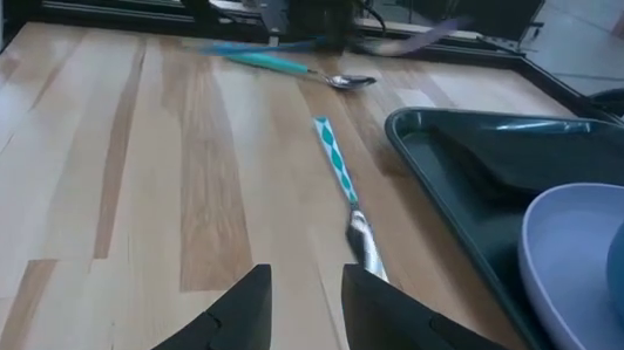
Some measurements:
What is the forward (approach-axis) distance from the jaw tips to the knife seen at (347, 189)? Roughly is fine. -> around 20 centimetres
sideways offset the knife seen at (347, 189) vs gripper
Roughly is fine. -> right by 5 centimetres
